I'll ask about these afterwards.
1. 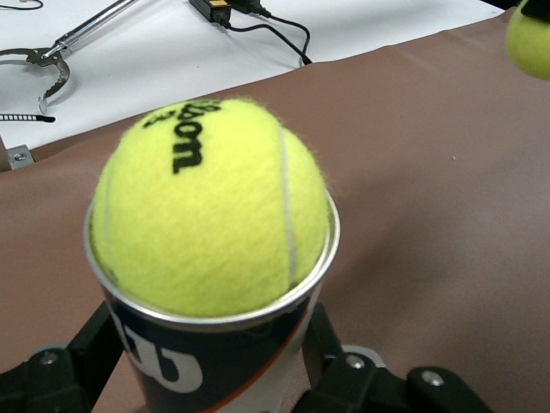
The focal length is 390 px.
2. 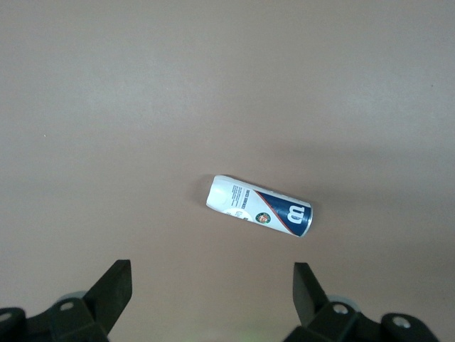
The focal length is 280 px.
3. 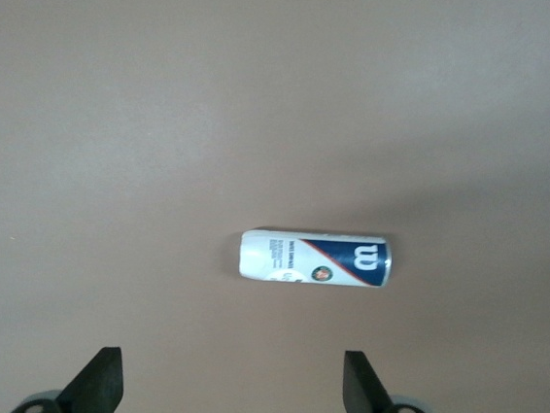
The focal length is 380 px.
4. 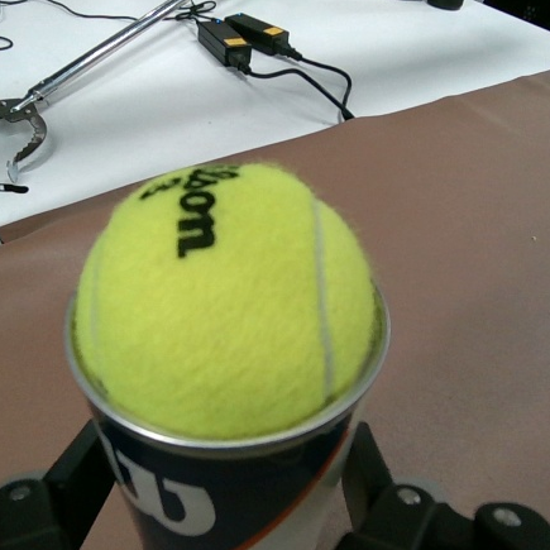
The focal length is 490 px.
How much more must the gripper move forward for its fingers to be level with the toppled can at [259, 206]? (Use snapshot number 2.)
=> 0.379 metres
